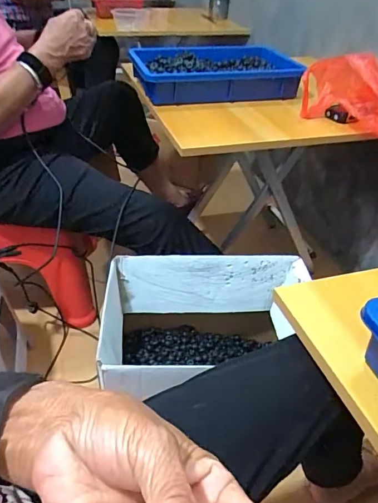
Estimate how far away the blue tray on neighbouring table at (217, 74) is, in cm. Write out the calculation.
Endpoints: (133, 73), (305, 69)
Real span ≈ 41.3 cm
Span in the image = √((305 - 133)² + (73 - 69)²) = 172 px
Focal length ≈ 420 px
Depth = focal length · real span / span in the image = 420 · 41.3 / 172 = 100.8 cm
